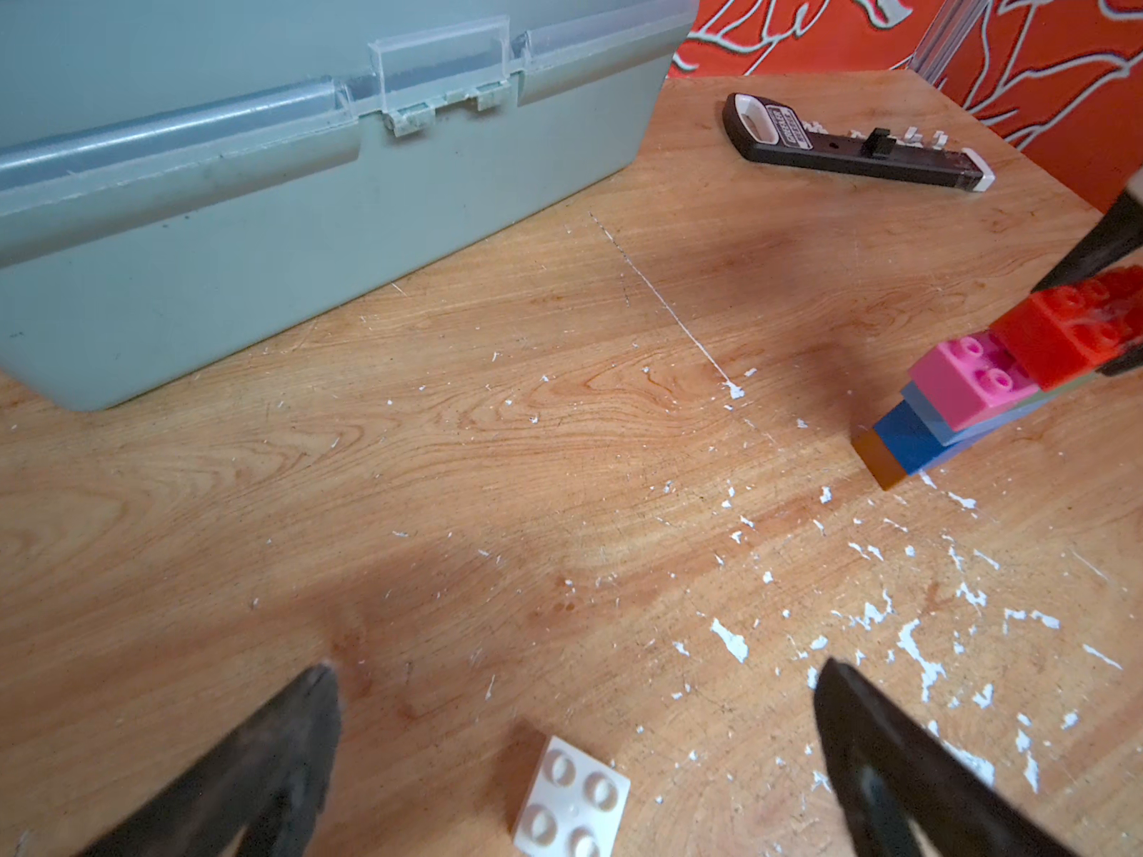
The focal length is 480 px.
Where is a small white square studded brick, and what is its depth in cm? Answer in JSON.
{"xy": [571, 797], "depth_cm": 16.7}
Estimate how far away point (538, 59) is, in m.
0.256
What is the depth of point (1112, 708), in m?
0.234
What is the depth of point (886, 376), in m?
0.333
